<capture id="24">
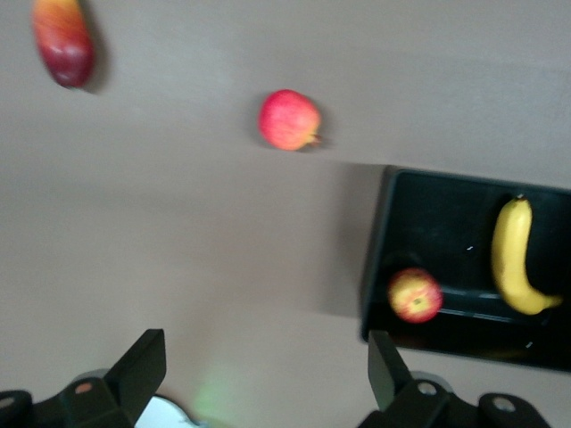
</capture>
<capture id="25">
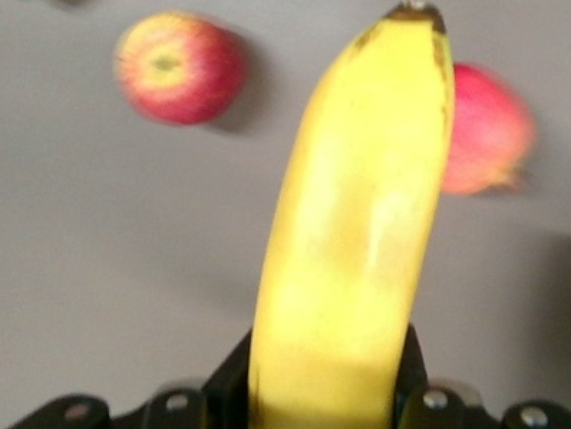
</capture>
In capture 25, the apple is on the left.
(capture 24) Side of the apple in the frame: right.
